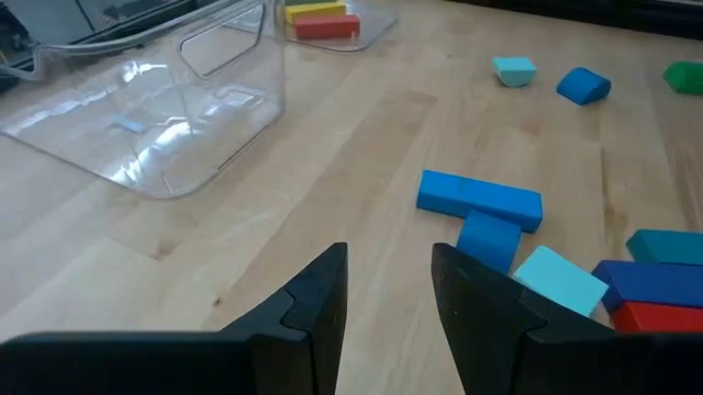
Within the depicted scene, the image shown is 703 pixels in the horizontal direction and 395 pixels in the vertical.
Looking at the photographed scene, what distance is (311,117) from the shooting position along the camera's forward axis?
1.002 feet

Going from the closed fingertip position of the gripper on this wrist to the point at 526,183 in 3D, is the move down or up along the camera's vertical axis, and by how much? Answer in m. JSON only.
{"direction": "up", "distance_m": 0.032}

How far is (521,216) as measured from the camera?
0.21 m

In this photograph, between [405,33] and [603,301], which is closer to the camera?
[603,301]

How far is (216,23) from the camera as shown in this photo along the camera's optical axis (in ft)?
0.65

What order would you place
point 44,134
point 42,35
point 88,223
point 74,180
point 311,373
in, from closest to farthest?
point 311,373 < point 88,223 < point 74,180 < point 44,134 < point 42,35

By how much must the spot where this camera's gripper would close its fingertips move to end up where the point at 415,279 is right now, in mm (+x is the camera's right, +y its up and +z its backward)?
(24, -24, -87)

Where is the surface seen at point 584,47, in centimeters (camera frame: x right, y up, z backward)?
(27.3, 18.2, -41.7)

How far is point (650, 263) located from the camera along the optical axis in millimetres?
188

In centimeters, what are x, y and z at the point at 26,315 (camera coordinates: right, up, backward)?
(-16.5, -5.7, -17.8)

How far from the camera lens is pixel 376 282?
0.638 feet

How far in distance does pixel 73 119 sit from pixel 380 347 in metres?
0.31

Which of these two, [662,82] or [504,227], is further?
[662,82]

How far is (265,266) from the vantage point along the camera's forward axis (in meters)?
0.20

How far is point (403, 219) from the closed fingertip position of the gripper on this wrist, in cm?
11.9

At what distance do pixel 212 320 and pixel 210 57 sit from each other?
0.15 meters

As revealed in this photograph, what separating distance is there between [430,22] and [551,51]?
0.505 feet

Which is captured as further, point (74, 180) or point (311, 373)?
point (74, 180)

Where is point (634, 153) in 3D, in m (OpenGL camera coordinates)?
(0.221, 0.038, -0.278)

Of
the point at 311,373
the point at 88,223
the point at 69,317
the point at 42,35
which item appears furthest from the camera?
the point at 42,35

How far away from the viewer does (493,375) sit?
6.8 centimetres

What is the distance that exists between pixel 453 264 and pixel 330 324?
0.03 m

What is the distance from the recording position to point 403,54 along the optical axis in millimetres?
396

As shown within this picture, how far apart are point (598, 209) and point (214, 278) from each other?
246mm

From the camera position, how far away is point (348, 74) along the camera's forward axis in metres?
0.36

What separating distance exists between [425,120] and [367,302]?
0.18 meters

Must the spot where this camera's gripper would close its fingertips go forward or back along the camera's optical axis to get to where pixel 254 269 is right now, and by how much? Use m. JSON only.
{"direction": "forward", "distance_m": 0.089}
